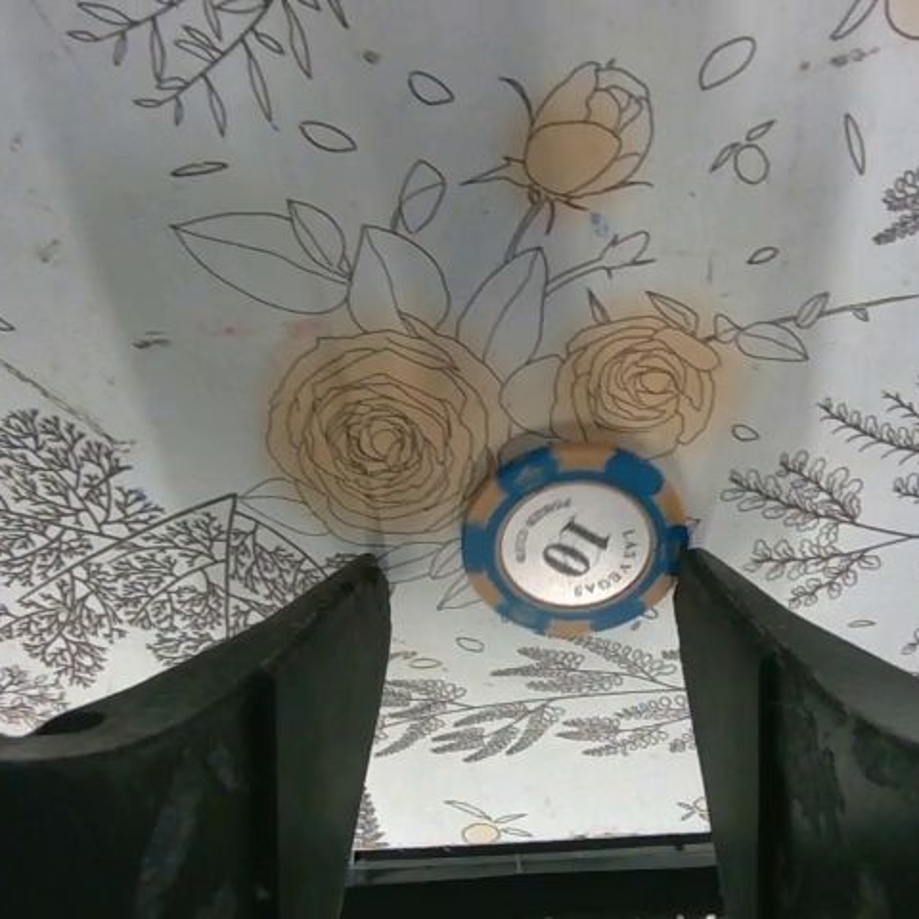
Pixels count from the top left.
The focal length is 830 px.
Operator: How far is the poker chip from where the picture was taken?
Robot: 14.3 cm
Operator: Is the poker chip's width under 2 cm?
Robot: no
